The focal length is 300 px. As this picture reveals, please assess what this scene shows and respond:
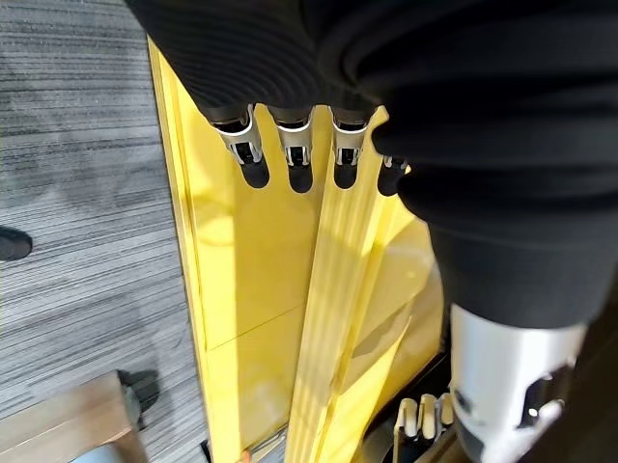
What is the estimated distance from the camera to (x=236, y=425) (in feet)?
3.186

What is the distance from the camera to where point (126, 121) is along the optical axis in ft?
1.974

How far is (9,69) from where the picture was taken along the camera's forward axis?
0.467 metres

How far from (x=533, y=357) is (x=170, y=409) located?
123.1 cm

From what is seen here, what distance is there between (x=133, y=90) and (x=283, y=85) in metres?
0.671

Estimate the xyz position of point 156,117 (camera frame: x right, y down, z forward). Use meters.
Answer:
(-0.333, -0.277, 0.636)

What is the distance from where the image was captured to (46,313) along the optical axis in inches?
25.99

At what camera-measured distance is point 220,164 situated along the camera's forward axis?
0.539 metres

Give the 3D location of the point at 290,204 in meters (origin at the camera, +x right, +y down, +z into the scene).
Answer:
(-0.058, -0.100, 0.688)

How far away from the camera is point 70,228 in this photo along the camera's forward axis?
619 mm

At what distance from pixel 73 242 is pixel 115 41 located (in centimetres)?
39.8

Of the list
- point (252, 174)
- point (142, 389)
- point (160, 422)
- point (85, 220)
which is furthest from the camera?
point (160, 422)

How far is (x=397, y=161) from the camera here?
0.459 feet

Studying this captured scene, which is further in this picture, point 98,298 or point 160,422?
point 160,422

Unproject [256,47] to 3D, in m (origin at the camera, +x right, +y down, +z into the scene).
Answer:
(-0.013, -0.044, 0.067)

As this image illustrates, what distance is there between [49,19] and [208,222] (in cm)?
39.7

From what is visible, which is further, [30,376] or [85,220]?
[30,376]

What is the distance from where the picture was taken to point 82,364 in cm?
76.0

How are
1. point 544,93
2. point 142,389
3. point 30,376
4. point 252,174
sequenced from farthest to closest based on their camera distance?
1. point 142,389
2. point 30,376
3. point 252,174
4. point 544,93

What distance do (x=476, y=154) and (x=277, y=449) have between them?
143.8cm

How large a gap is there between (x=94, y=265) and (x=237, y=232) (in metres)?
0.344

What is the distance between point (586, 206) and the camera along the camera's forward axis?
0.050 meters

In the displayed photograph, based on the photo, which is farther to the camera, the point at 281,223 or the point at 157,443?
the point at 157,443
